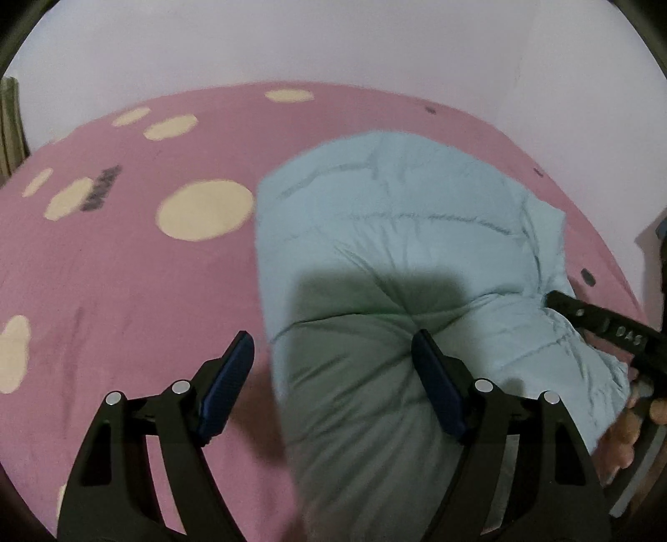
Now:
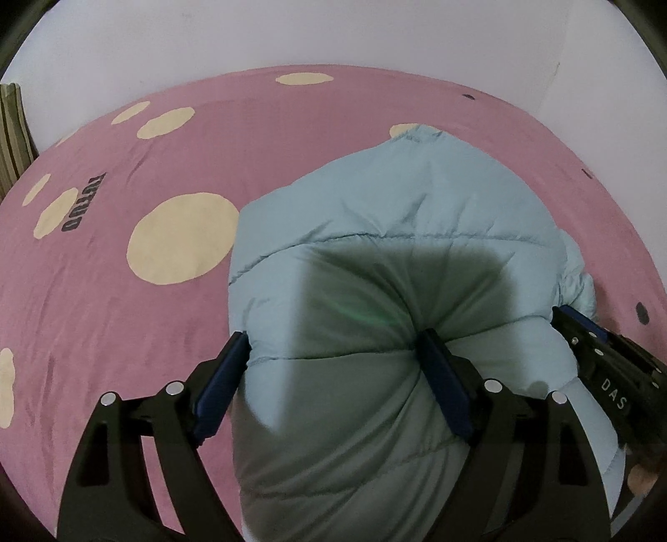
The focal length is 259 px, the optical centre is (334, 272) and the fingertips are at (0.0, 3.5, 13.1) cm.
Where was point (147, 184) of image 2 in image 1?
[164, 174]
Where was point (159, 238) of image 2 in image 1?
[185, 213]
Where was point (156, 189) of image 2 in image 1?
[173, 177]
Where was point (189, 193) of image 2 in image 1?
[204, 180]
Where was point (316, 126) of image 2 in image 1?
[304, 133]
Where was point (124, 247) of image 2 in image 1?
[151, 222]
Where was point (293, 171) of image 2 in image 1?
[291, 163]
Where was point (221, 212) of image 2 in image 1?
[235, 193]
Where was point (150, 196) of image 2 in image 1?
[169, 183]
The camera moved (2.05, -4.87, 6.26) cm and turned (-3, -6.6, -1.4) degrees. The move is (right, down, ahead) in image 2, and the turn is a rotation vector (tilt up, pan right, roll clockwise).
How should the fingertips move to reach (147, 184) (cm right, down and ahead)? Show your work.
Match in image 1: (164, 174)
Lens distortion: too large to triangulate
Estimated depth ≈ 21.5 cm
Right of the camera ≈ -20.3 cm
Down from the camera ≈ -9.6 cm
Offset = (right, down, depth) - fingertips = (-20.3, -9.6, 21.5) - (0.0, 3.5, 13.1) = (-20.3, -13.1, 8.4) cm
Would closing now pinch that exact spot? no
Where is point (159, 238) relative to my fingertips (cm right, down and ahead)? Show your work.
Match in image 1: (185, 213)
Lens distortion: too large to triangulate
Estimated depth ≈ 17.6 cm
Right of the camera ≈ -14.4 cm
Down from the camera ≈ -2.8 cm
Offset = (right, down, depth) - fingertips = (-14.4, -2.8, 17.6) - (0.0, 3.5, 13.1) = (-14.4, -6.3, 4.5) cm
Would closing now pinch that exact spot? no
